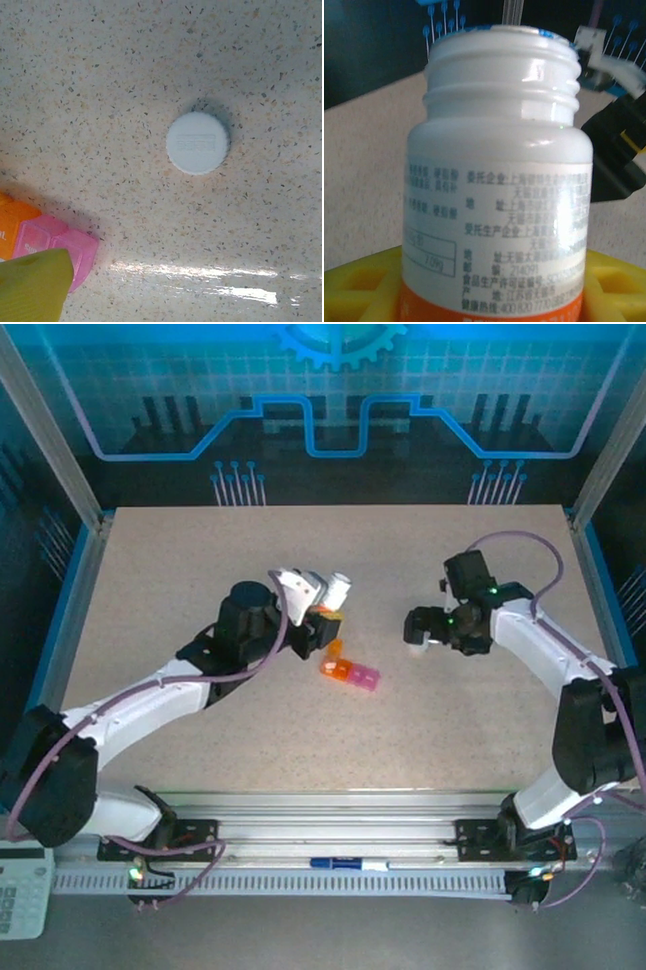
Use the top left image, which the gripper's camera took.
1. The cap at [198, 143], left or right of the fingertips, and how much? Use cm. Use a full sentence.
The TCP must translate sideways to align with the cap at [198, 143], by 0.1 centimetres left.
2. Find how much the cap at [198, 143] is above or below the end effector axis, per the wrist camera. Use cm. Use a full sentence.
The gripper's vertical error to the cap at [198, 143], expressed in its own frame, is 0.5 centimetres up.
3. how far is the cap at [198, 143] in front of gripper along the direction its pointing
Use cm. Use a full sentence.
Moving straight along its axis, the tool tip reaches the level of the cap at [198, 143] after 9.9 centimetres.
